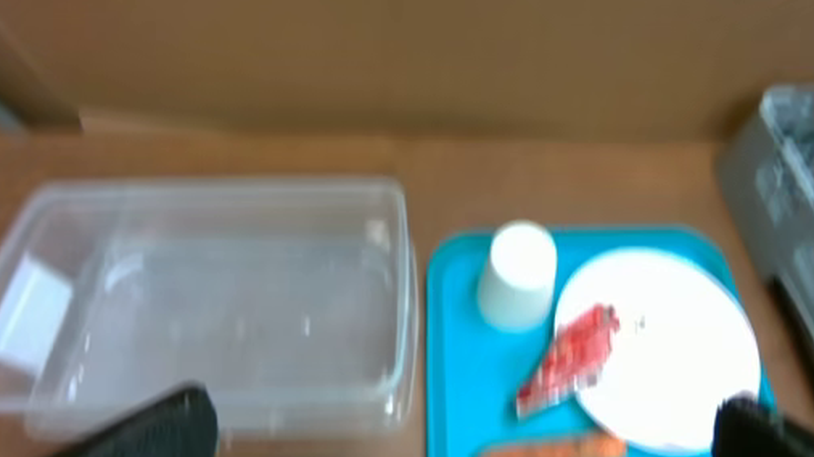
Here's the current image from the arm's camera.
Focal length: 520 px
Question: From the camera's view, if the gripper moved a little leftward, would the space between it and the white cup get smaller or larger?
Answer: larger

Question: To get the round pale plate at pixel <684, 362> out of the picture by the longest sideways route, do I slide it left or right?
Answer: left

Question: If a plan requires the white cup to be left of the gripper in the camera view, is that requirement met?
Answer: no

